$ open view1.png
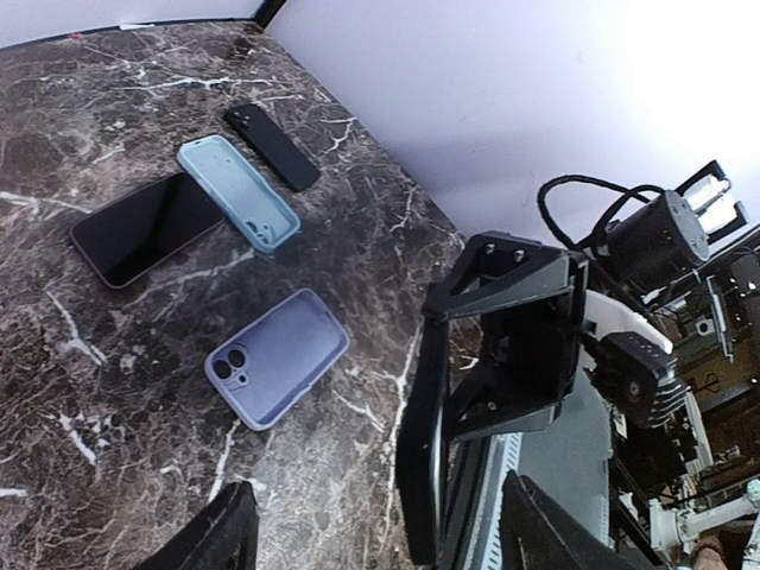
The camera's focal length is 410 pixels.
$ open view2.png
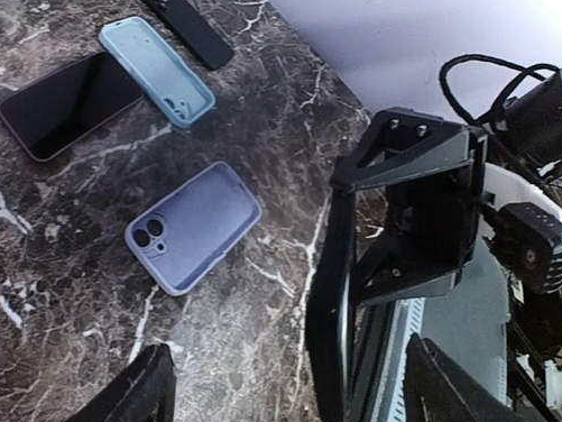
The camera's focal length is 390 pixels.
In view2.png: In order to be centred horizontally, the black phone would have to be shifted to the right.
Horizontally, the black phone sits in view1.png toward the left.
